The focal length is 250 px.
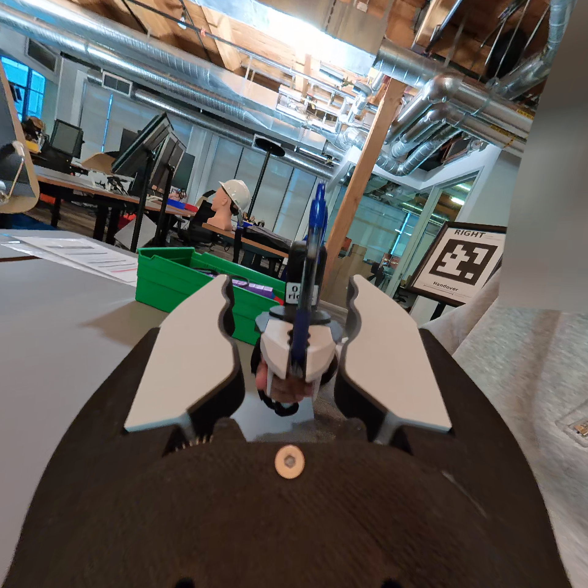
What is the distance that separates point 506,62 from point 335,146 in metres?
2.839

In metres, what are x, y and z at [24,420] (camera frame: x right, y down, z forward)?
(-0.225, 0.105, 0.206)

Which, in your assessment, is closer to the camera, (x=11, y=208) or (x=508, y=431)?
(x=508, y=431)

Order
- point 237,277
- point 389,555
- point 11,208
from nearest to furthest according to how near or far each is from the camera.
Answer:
point 389,555, point 11,208, point 237,277

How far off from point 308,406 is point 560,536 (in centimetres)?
24.9

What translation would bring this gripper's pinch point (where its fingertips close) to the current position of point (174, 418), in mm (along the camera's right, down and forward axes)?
(-28, 41, -82)

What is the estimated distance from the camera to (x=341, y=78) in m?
2.535

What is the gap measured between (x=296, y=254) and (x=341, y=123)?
15.178 ft

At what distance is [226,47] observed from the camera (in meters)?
3.672

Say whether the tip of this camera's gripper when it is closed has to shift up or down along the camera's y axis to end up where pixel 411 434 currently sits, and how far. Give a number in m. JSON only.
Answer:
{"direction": "down", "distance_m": 0.043}

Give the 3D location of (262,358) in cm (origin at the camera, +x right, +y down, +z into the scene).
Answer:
(-3.4, 6.9, 26.6)

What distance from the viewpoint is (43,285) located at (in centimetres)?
41.3

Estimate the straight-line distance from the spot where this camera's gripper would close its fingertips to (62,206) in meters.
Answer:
6.222

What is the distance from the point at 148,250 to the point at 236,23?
475.8 cm

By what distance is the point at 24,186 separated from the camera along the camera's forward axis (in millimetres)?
342

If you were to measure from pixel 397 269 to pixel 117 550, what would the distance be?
4380 millimetres

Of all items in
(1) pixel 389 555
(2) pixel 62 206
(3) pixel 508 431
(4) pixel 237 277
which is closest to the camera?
(1) pixel 389 555

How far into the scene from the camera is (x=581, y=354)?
0.222 meters

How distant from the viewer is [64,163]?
9.071ft

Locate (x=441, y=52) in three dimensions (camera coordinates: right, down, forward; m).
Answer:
(1.464, -2.406, 2.455)

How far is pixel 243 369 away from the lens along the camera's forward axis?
389 mm

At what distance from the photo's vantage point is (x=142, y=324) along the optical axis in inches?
15.96

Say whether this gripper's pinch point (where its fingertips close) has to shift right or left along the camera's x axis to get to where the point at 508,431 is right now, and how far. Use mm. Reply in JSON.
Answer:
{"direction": "right", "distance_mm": 53}

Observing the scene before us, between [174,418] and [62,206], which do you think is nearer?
[174,418]

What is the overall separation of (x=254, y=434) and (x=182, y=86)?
6.194 meters

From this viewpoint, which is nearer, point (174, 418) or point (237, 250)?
point (174, 418)

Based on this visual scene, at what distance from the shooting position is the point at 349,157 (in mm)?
4112
